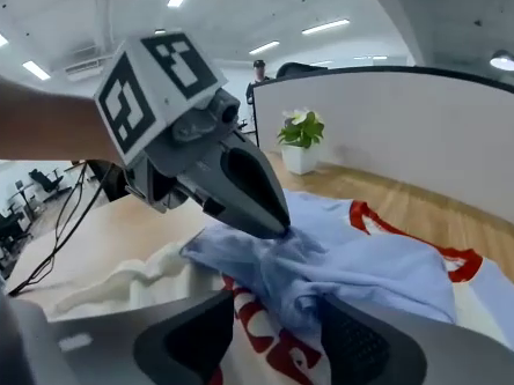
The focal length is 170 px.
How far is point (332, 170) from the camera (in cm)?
42.6
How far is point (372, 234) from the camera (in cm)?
20.2
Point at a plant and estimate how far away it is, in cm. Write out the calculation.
Pixel: (303, 128)
Opposite edges: (283, 124), (322, 132)
Size in the image = sqrt((322 - 283)**2 + (132 - 124)**2) = 40 px
True size ~ 8.3 cm
Distance from the camera = focal length * true size / size in the image = 170 * 8.3 / 40 = 35.3 cm
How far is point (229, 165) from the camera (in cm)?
14.4
